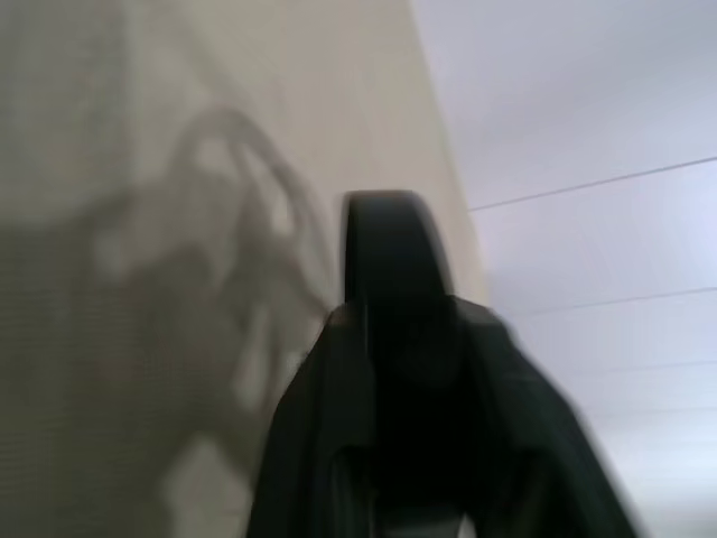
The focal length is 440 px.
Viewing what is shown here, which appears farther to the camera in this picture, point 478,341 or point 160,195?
point 160,195

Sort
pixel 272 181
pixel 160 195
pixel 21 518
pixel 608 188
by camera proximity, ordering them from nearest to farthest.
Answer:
pixel 21 518
pixel 160 195
pixel 272 181
pixel 608 188

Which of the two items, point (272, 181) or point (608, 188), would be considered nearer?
point (272, 181)

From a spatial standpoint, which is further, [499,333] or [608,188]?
[608,188]

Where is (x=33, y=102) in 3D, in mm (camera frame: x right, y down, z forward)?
(-56, -30, 75)

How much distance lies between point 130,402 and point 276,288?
59 millimetres

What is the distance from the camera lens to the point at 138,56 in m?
0.10

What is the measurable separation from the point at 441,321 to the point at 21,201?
0.07m

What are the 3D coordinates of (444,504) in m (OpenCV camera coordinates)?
(0.014, 0.038, 0.073)

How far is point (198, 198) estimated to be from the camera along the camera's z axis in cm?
10.9

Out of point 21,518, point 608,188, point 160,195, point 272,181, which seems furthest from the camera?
point 608,188

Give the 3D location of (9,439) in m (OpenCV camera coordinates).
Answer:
(-0.052, 0.025, 0.065)

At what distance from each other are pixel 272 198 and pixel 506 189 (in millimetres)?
677

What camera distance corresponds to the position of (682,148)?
2.135 ft

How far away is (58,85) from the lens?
80 millimetres

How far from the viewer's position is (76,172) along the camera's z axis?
0.08m

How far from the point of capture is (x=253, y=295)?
12.3 cm

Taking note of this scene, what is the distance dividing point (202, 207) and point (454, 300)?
0.07 meters

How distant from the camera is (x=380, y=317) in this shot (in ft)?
0.26

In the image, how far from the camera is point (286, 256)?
5.67 inches

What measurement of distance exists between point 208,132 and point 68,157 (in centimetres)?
4.2

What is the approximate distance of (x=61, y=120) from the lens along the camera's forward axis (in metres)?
0.08
